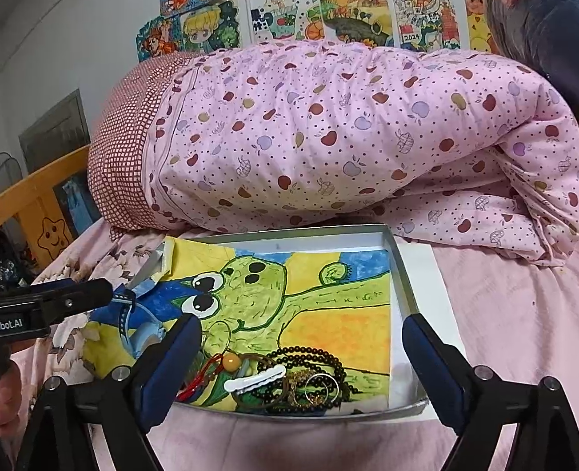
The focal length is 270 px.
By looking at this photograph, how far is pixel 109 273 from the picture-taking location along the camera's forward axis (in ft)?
1.373

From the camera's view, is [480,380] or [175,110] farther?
[175,110]

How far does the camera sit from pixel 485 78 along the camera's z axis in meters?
0.212

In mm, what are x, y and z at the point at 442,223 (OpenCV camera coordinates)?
(214, -18, 341)

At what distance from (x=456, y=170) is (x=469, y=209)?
63mm

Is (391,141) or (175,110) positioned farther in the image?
(175,110)

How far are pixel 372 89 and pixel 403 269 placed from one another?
21.5 centimetres

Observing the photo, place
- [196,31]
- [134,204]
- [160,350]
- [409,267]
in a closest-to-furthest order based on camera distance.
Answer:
[160,350], [409,267], [134,204], [196,31]

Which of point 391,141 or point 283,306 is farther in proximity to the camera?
point 283,306

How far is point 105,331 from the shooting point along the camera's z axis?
0.878 feet

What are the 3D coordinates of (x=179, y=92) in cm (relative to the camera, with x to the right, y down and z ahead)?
(-20.0, -25.8, 41.8)

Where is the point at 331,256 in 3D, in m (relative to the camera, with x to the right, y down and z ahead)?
(0.055, 0.028, 0.361)

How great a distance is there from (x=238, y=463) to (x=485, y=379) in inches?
7.81

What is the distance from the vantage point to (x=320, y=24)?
2.598 feet

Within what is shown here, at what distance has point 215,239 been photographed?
1.323 feet

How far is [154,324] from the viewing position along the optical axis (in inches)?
11.21

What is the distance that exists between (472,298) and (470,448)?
0.892ft

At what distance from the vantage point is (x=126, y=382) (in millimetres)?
66

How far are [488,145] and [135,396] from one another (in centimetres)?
39.3

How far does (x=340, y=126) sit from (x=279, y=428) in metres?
0.305

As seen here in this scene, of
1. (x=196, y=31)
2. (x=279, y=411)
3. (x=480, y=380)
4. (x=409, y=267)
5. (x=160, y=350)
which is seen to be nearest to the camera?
(x=480, y=380)

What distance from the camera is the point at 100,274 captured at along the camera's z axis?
16.13 inches

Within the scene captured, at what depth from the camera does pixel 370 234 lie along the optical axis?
14.22 inches
